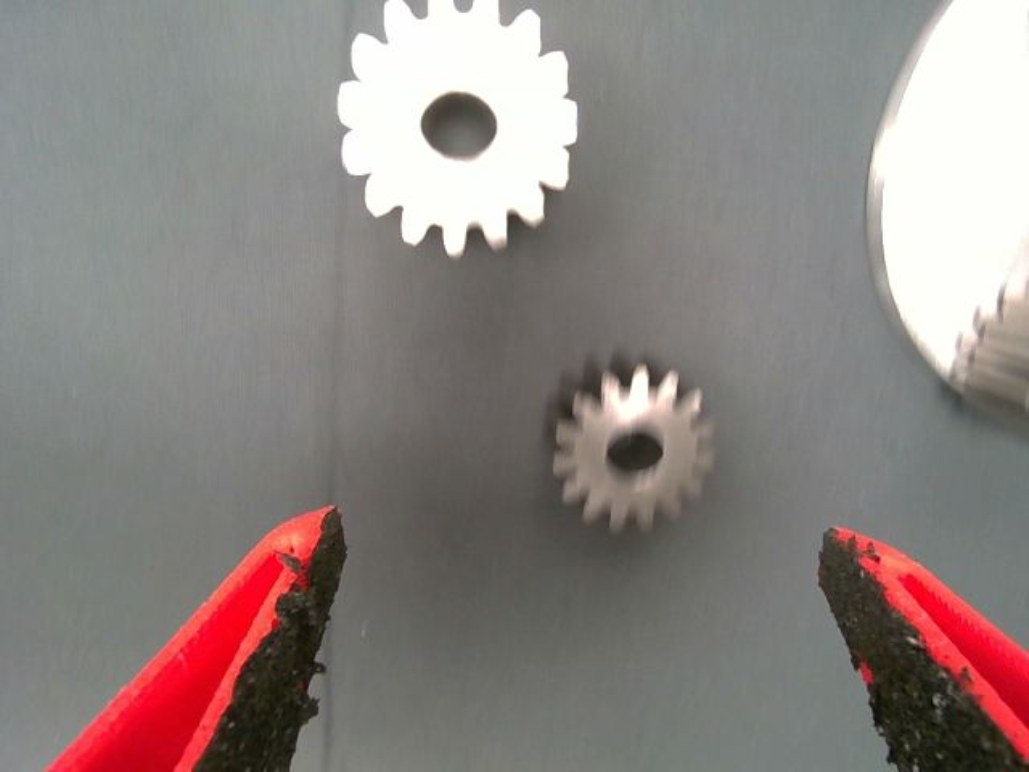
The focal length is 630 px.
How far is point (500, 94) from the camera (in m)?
0.13
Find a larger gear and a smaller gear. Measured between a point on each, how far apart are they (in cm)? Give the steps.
Larger gear: pixel (457, 124), depth ≈ 15.4 cm
Smaller gear: pixel (632, 451), depth ≈ 16.8 cm
Offset across the image ≈ 9.3 cm
Depth offset = 16.8 - 15.4 = 1.4 cm
Distance = √(offset across the image² + depth offset²) = √(9.3² + 1.4²) = 9.4 cm
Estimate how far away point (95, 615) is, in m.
0.19
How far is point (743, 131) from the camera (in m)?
0.17
